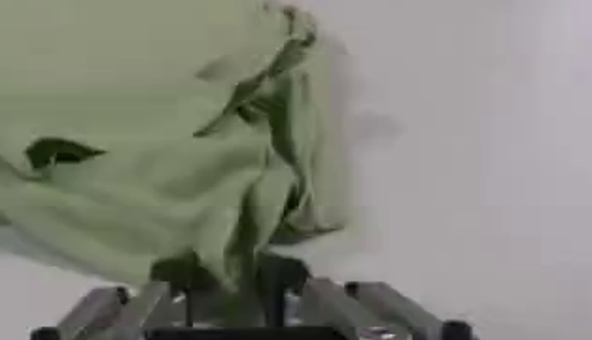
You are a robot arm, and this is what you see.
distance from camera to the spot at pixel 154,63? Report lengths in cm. Roughly 35.9 centimeters.
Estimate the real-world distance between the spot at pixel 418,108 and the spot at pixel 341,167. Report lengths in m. Roughly 0.077 meters.
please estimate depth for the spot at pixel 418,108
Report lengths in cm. Roughly 34.7 centimeters.
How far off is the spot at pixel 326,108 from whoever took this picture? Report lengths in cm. Roughly 33.8 centimeters.
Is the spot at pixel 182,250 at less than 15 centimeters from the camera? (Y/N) N.
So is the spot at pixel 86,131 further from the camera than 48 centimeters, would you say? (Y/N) N.
